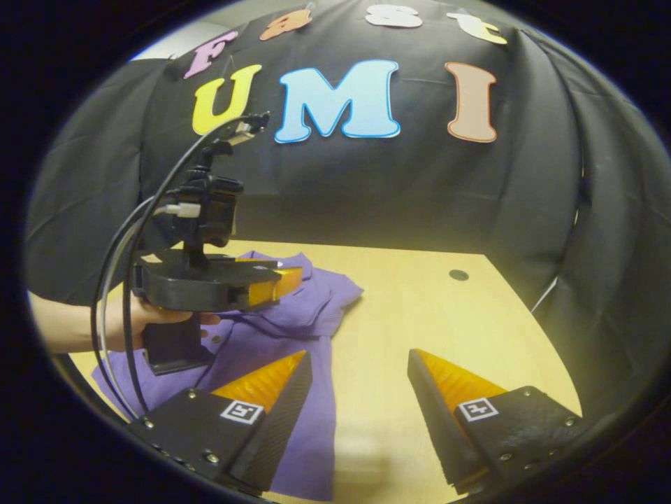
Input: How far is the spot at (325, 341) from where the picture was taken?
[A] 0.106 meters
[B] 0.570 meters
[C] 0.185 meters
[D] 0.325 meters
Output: D
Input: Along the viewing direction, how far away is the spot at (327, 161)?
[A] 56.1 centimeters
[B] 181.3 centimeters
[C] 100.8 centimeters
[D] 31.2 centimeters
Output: A
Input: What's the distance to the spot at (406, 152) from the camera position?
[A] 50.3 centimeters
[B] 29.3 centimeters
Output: A
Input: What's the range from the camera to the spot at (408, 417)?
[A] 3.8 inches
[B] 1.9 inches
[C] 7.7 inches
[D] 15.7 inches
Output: C
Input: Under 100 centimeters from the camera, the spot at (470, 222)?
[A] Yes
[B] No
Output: A
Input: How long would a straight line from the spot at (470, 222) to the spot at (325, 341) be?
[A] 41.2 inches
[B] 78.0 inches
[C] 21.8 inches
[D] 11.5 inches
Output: C
